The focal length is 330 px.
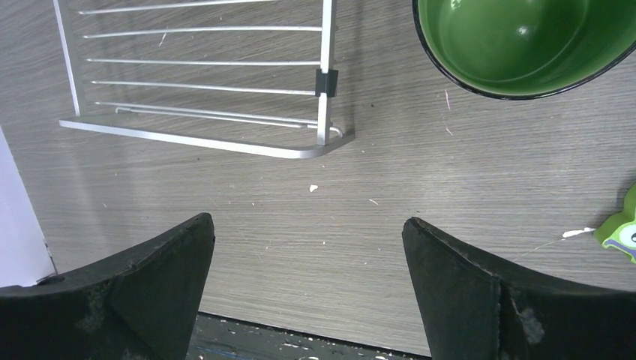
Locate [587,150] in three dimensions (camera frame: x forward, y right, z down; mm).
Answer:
(239, 204, -25)

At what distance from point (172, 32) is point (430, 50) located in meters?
0.308

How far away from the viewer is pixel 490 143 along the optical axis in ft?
0.865

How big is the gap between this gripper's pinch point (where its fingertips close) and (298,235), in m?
0.225

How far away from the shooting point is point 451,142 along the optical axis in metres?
0.276

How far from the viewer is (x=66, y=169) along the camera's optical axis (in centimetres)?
52.1

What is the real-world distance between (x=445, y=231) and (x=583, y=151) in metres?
0.120

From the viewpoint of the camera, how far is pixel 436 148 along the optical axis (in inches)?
11.10

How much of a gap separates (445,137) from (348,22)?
5.15 inches

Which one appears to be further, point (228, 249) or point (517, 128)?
point (228, 249)

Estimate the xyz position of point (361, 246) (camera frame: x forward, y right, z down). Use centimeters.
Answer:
(34.1, 5.0, 6.5)

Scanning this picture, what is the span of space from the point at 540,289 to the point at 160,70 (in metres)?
0.419

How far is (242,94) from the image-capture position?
34.6cm

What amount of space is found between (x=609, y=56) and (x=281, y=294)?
371mm

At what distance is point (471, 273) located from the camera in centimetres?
8.7

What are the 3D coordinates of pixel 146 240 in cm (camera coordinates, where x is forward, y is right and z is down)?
(48.9, -25.4, 8.5)

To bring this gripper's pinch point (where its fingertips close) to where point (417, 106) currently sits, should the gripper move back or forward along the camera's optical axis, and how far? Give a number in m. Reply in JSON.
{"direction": "forward", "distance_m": 0.129}

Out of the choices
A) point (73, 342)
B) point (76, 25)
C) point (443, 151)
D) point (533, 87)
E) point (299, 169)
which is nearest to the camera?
point (73, 342)

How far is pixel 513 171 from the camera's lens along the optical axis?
10.36 inches

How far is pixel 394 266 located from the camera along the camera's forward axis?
0.332 meters

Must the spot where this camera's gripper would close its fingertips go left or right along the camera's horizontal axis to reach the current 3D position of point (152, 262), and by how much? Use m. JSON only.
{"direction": "left", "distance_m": 0.043}

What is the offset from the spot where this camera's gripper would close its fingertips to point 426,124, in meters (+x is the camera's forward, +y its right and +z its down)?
(0.130, 0.100, -0.070)

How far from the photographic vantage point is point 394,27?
0.267 m

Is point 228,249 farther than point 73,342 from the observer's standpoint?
Yes

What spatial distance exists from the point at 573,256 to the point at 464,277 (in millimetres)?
245

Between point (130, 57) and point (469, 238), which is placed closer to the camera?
point (469, 238)

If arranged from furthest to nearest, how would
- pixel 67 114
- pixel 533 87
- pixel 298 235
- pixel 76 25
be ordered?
1. pixel 67 114
2. pixel 76 25
3. pixel 298 235
4. pixel 533 87
